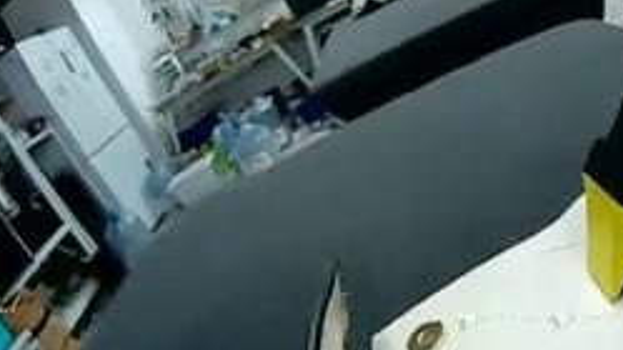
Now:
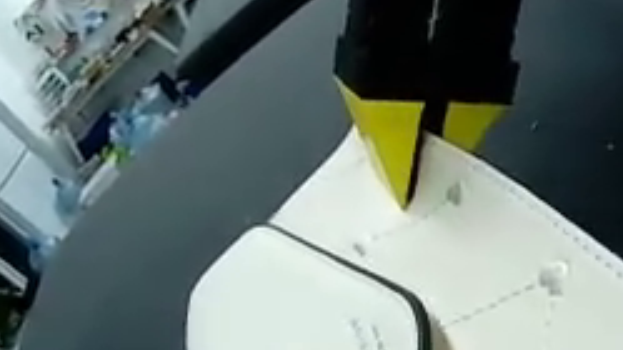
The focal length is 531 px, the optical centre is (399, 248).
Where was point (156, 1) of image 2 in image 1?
[286, 16]
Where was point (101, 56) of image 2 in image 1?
[221, 55]
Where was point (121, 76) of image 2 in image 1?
[235, 80]
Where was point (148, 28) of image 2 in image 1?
[273, 41]
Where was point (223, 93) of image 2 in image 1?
[372, 133]
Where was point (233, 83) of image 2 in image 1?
[384, 125]
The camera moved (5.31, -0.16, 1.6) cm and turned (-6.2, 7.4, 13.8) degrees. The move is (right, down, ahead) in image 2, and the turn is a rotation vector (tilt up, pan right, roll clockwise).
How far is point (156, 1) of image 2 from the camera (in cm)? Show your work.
Match in image 1: (286, 16)
Lens distortion: too large to triangulate
Depth: about 400.7 cm
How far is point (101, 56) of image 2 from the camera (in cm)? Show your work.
Match in image 1: (221, 55)
Lens distortion: too large to triangulate
Depth: about 419.0 cm
